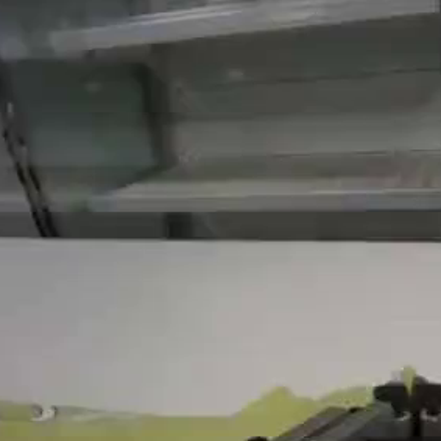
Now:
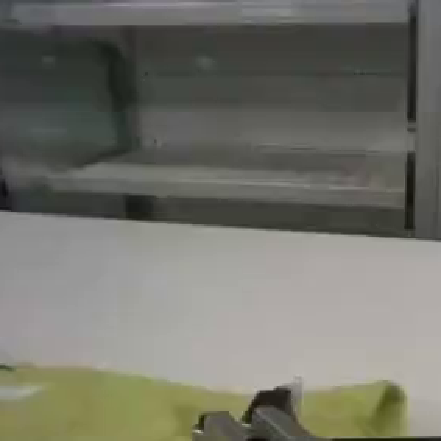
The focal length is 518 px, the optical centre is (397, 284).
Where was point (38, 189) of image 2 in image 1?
[81, 213]
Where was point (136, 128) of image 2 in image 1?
[173, 145]
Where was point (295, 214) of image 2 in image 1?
[333, 220]
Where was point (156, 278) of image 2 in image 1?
[191, 302]
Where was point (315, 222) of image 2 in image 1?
[354, 227]
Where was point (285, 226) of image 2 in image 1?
[325, 234]
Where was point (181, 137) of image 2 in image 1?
[217, 151]
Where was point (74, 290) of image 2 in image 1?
[107, 320]
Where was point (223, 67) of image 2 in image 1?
[254, 77]
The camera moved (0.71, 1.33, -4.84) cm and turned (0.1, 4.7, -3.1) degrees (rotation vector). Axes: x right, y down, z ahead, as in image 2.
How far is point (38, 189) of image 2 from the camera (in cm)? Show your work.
Same point in image 1: (81, 213)
Lens distortion: too large to triangulate
Depth ≈ 124.1 cm
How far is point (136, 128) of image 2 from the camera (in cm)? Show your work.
Same point in image 1: (173, 145)
Lens distortion: small
Corrected for the turn = (173, 145) rotated by (-0.1, -4.7, 3.1) degrees = (129, 127)
Disparity in x = 129 − 136 = -7 px, too small to triangulate
Depth ≈ 153.9 cm
